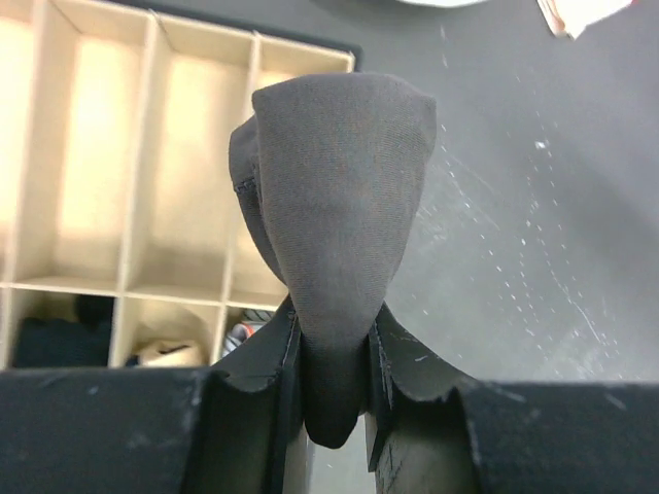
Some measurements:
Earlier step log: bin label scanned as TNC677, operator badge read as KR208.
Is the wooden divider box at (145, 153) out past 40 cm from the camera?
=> no
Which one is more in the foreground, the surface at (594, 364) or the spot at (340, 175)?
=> The spot at (340, 175) sits closer.
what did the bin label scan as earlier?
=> It scanned as TNC677
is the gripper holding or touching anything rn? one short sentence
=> It's holding a folded dark grey piece of fabric, possibly a sock, between its two fingers.
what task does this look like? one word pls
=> Sorting
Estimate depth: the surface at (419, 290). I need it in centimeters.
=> Maybe 31.5 cm.
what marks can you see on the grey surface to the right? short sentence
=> It has scattered whitish specks and thin scratch-like marks.
